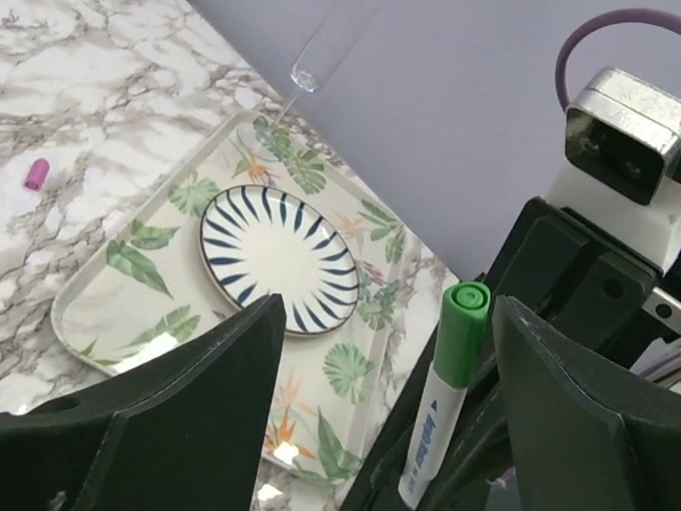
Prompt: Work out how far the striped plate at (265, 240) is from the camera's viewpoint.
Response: Its depth is about 23.8 inches.

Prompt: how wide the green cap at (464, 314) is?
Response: Maybe 0.4 inches.

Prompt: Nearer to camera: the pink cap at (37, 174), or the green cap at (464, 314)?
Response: The green cap, I think.

